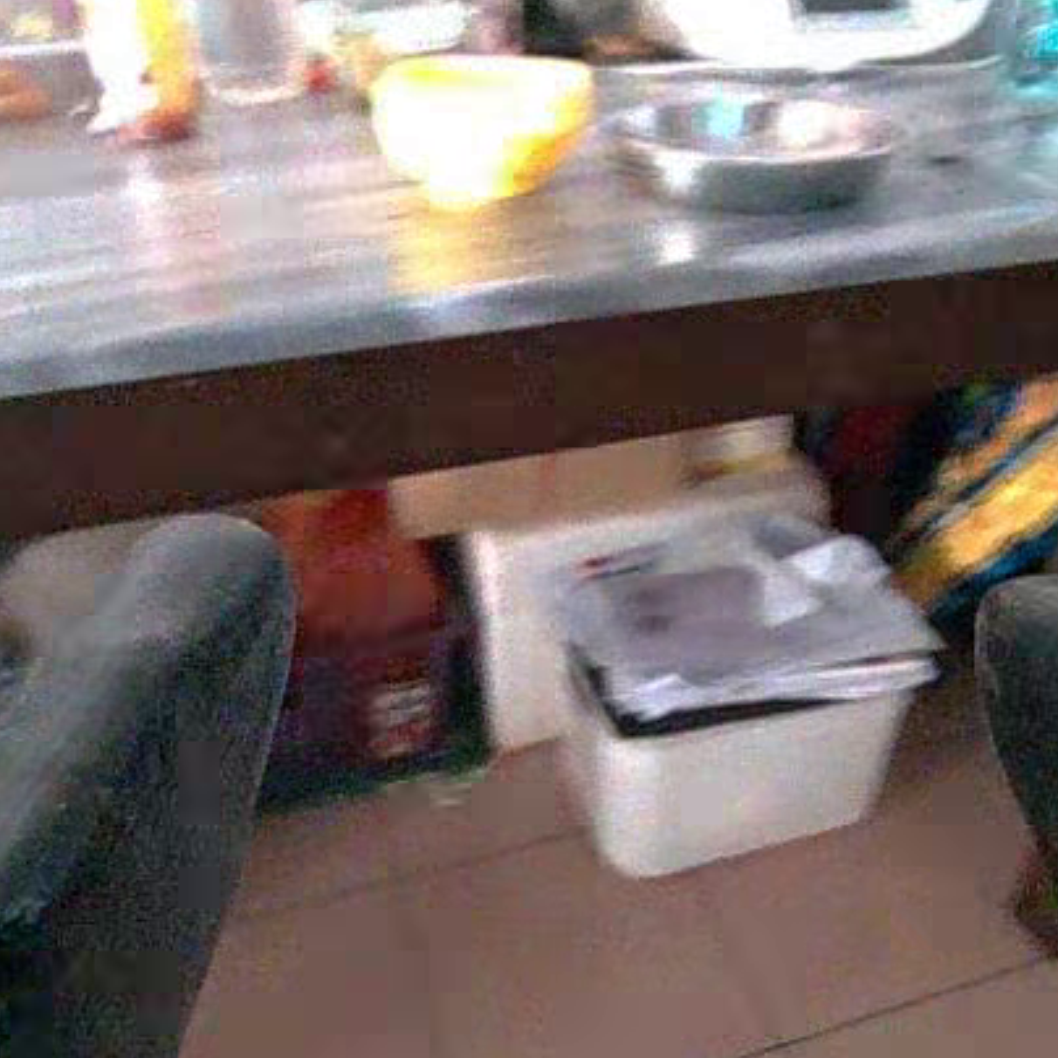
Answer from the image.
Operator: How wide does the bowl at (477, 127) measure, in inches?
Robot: I'd put it at 4.2 in.
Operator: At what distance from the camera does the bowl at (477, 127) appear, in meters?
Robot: Its depth is about 0.507 m.
